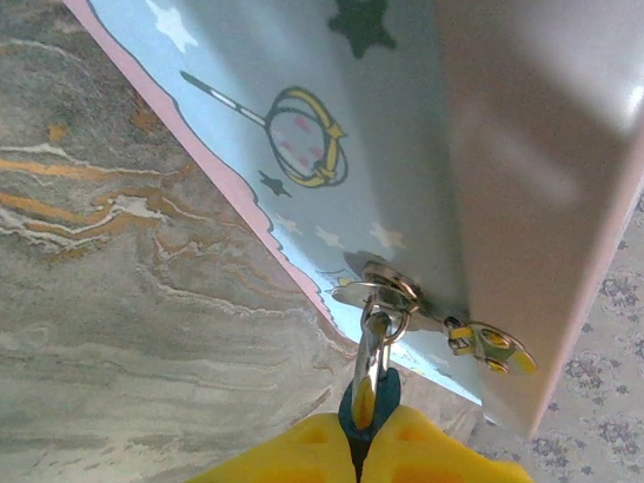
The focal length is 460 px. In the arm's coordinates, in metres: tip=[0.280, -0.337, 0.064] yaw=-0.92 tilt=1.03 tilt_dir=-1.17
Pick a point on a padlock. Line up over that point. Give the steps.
Padlock: at (367, 401)
Spot straight below the gripper: (191, 349)
Offset right in the image ≈ 0.003 m
Offset up in the image ≈ 0.011 m, after correcting for the viewing angle (in raw pixels, the point is below the landing spot)
Image right, in the arm's axes = (cos(yaw), sin(yaw)) = (cos(-0.92), sin(-0.92)) = (0.606, -0.796)
Image up, in the arm's axes = (-sin(yaw), cos(yaw)) = (0.796, 0.606)
Move = offset right * image right + offset up * image up = 0.003 * (0.606, -0.796) + 0.011 * (0.796, 0.606) = (0.011, 0.004) m
Goal = tip + move = (0.280, -0.337) + (0.011, 0.004) = (0.291, -0.333) m
Length of the move = sqrt(0.011^2 + 0.004^2) = 0.012 m
Already lined up (within 0.02 m)? 0.012 < 0.02, so yes
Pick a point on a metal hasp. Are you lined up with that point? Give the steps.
Metal hasp: at (379, 295)
Spot straight below the gripper: (191, 349)
Offset right in the image ≈ 0.022 m
Offset up in the image ≈ 0.019 m
Image right, in the arm's axes = (cos(yaw), sin(yaw)) = (cos(-0.92), sin(-0.92)) = (0.606, -0.796)
Image up, in the arm's axes = (-sin(yaw), cos(yaw)) = (0.796, 0.606)
Move = offset right * image right + offset up * image up = 0.022 * (0.606, -0.796) + 0.019 * (0.796, 0.606) = (0.028, -0.006) m
Goal = tip + move = (0.280, -0.337) + (0.028, -0.006) = (0.308, -0.343) m
Length of the move = sqrt(0.028^2 + (-0.006)^2) = 0.029 m
Lined up (within 0.02 m)? 0.029 >= 0.02, so no
